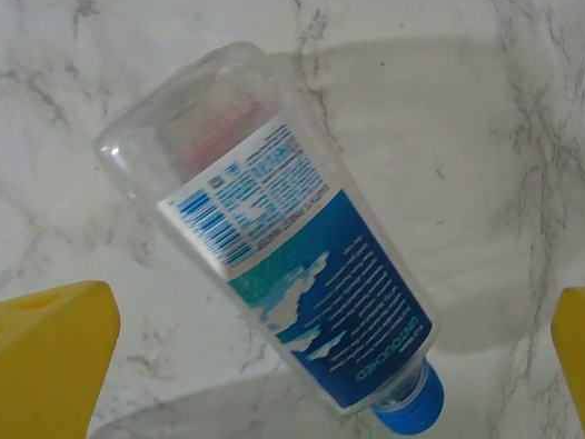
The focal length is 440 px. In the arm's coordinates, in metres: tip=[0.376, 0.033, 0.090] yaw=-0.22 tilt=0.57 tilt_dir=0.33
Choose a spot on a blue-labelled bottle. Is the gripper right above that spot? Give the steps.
Blue-labelled bottle: pixel (298, 250)
Going straight down, the gripper lands at: (290, 262)
Gap right in the picture ≈ 0.003 m
Gap up in the picture ≈ 0.004 m
Picture right, in the arm's axes = (cos(yaw), sin(yaw)) = (cos(-0.22), sin(-0.22)) = (0.976, -0.218)
Picture up, in the arm's axes = (-sin(yaw), cos(yaw)) = (0.218, 0.976)
Move = gap right × picture right + gap up × picture up = 0.003 × (0.976, -0.218) + 0.004 × (0.218, 0.976) = (0.004, 0.003) m
Goal = tip + move = (0.376, 0.033) + (0.004, 0.003) = (0.380, 0.036) m
Distance to move = √(0.004² + 0.003²) = 0.005 m
Lined up (within 0.02 m)? 0.005 < 0.02, so yes
